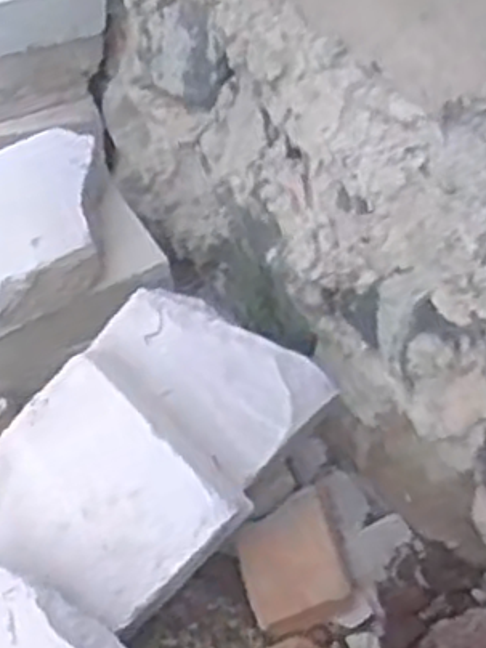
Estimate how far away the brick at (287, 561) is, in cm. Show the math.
Opposite edges: (287, 498), (326, 622)
Physical span ≈ 12.8 cm
Span in pixels = sqrt((326 - 287)^2 + (622 - 498)^2) = 130 px
Focal length ≈ 1050 px
Depth = focal length * physical span / span in pixels = 1050 * 12.8 / 130 = 103.4 cm
